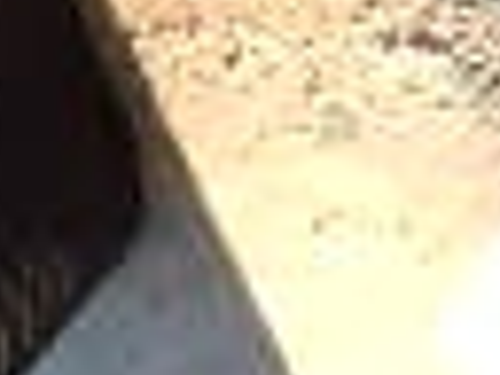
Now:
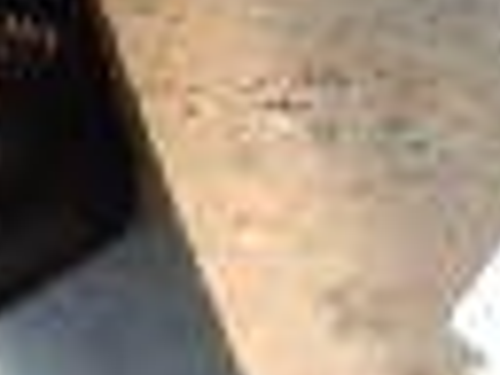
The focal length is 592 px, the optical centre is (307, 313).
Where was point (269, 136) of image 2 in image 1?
[382, 96]
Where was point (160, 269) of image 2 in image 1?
[194, 297]
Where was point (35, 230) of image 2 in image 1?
[19, 297]
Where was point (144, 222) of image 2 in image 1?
[164, 234]
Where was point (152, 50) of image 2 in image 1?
out of view
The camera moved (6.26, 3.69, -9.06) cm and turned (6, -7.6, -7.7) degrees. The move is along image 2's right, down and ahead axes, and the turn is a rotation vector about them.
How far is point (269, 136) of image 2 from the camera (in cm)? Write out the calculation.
Same point in image 1: (382, 96)
Lens distortion: too large to triangulate
Depth by eye: about 24.3 cm
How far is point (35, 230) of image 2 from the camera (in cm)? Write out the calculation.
Same point in image 1: (19, 297)
Lens distortion: too large to triangulate
Depth by eye: about 23.1 cm
